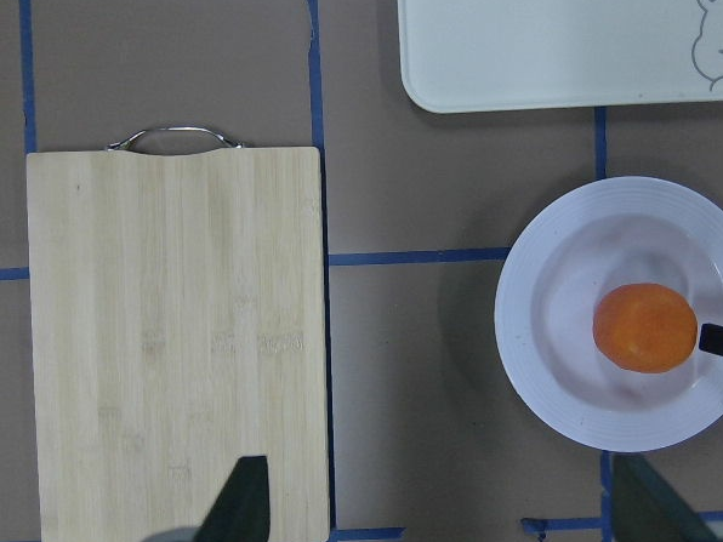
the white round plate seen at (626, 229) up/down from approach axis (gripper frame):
up: 5.4 cm
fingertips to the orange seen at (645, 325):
31.1 cm
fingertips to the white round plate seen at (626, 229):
36.8 cm
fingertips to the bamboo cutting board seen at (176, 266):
36.9 cm
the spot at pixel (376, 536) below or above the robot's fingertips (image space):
below
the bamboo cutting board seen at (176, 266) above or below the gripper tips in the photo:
above
